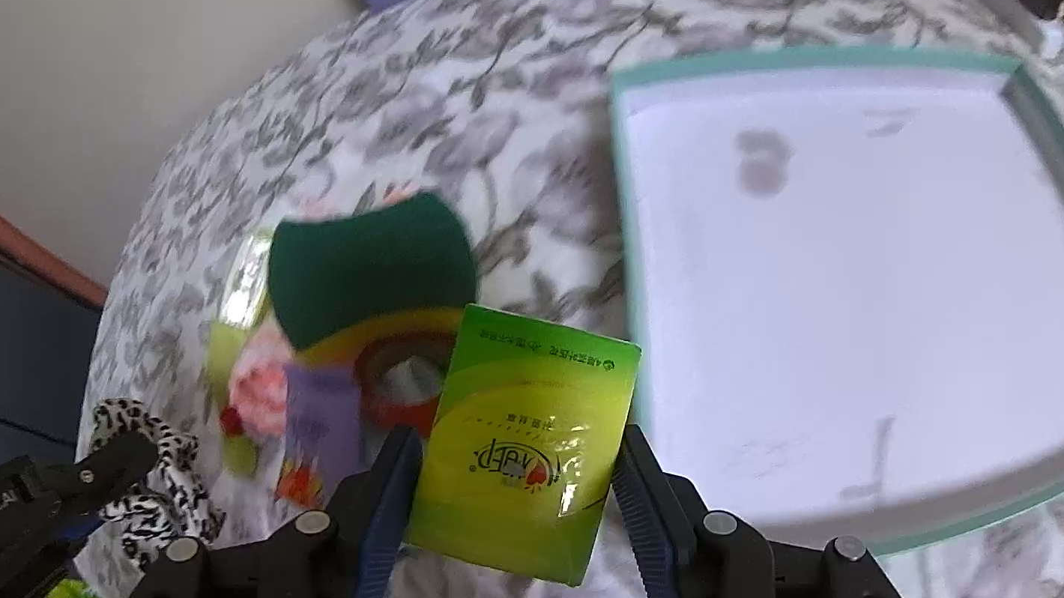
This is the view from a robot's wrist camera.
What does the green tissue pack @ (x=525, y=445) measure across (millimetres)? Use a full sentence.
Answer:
The span of the green tissue pack @ (x=525, y=445) from edge to edge is 43 millimetres.
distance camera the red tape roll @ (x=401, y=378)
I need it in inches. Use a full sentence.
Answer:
Relative to the camera, the red tape roll @ (x=401, y=378) sits at a depth of 7.9 inches.
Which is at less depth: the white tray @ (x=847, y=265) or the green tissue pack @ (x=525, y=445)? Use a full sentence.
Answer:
Out of the white tray @ (x=847, y=265) and the green tissue pack @ (x=525, y=445), closest to the camera is the green tissue pack.
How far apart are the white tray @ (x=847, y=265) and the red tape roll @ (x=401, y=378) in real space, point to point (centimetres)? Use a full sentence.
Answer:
The 3D distance between the white tray @ (x=847, y=265) and the red tape roll @ (x=401, y=378) comes to 20.6 centimetres.
